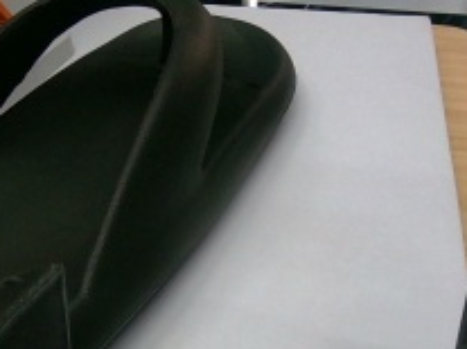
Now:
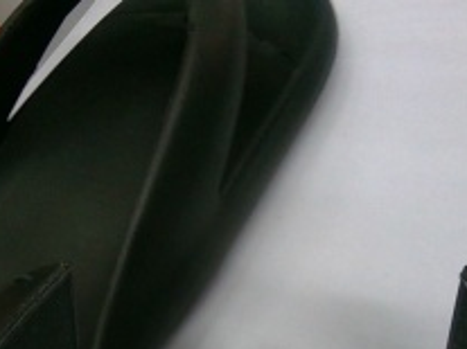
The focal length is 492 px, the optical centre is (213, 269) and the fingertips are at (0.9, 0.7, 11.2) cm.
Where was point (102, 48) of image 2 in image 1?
[81, 77]
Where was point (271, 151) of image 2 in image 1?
[245, 151]
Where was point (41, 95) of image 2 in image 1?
[23, 107]
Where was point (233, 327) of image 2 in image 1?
[215, 300]
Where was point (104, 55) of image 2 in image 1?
[84, 81]
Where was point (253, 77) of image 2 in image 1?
[224, 97]
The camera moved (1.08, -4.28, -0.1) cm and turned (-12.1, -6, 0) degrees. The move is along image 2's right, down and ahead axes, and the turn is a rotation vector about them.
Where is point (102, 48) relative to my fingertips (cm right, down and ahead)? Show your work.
In image 1: (81, 77)
Lens distortion: small
With the camera's turn undone = (81, 77) rotated by (12.1, 6, 0) degrees = (123, -49)
Disparity in y = -49 - 48 = -97 px
Pixels from centre = -49 - 269 = -318 px
Depth = (focal length * move down - pixels from centre * move ahead) / disparity = (492 * (-4.28) - (-318) * (-0.1)) / (-97) = (-2105.76 - 31.8) / (-97) = -2137.56 / (-97) = 22.0 cm
Right of the camera = (x - centre x) * depth / focal length = (102 - 213) * 22.0 / 492 = -5.0 cm
Down from the camera = (y - centre y) * depth / focal length = (48 - 269) * 22.0 / 492 = -9.9 cm
From the fingertips = (right, down, depth) - fingertips = (-5.0, -9.9, 22.0) - (0.9, 0.7, 11.2) = (-5.9, -10.6, 10.8) cm
Would closing now pinch that exact spot? no
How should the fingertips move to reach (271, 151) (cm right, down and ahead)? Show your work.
In image 1: (245, 151)
Lens distortion: small
With the camera's turn undone = (245, 151) rotated by (12.1, 6, 0) degrees = (302, 31)
Disparity in y = 31 - 151 = -120 px
Pixels from centre = 31 - 269 = -238 px
Depth = (focal length * move down - pixels from centre * move ahead) / disparity = (492 * (-4.28) - (-238) * (-0.1)) / (-120) = (-2105.76 - 23.8) / (-120) = -2129.56 / (-120) = 17.7 cm
Right of the camera = (x - centre x) * depth / focal length = (271 - 213) * 17.7 / 492 = 2.1 cm
Down from the camera = (y - centre y) * depth / focal length = (151 - 269) * 17.7 / 492 = -4.2 cm
From the fingertips = (right, down, depth) - fingertips = (2.1, -4.2, 17.7) - (0.9, 0.7, 11.2) = (1.2, -4.9, 6.5) cm
Would closing now pinch that exact spot? no
